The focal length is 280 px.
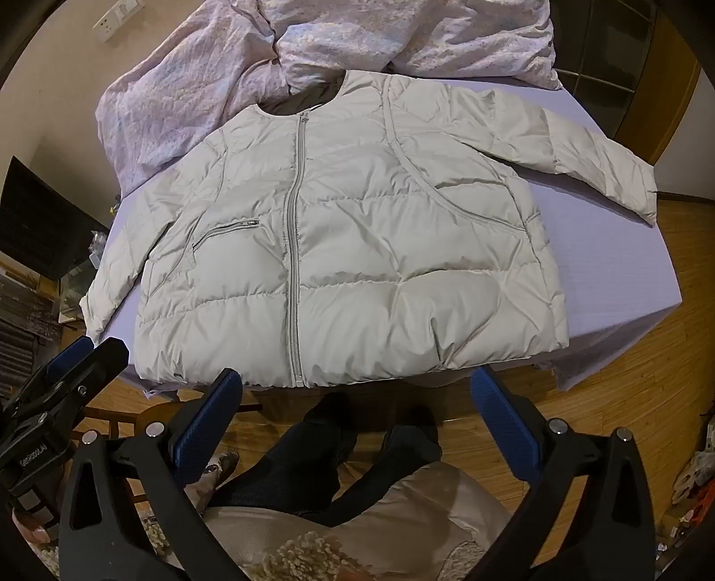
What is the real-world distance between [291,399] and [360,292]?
0.949 m

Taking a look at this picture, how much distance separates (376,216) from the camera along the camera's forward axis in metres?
0.295

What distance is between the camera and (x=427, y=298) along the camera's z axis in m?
0.238

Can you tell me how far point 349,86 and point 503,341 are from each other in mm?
487

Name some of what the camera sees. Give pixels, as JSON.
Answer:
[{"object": "wooden floor", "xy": [626, 402]}]

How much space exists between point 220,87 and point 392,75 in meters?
0.359

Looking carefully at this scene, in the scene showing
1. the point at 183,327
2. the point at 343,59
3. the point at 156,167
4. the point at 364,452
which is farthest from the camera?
the point at 364,452

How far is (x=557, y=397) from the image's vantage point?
0.801 m

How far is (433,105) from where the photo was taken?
0.357m

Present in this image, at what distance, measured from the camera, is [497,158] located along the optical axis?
1.013ft

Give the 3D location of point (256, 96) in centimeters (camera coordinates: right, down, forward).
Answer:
(-21.1, -40.8, 45.0)

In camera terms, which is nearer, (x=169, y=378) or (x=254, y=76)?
(x=169, y=378)

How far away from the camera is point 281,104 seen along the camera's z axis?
452mm

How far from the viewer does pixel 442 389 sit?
94.2cm

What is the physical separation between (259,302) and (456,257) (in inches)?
8.21

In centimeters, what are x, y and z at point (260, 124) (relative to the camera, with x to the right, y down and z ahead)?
(-17.9, -30.9, 42.9)

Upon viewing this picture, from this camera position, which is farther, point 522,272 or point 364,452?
point 364,452

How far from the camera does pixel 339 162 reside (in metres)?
0.334
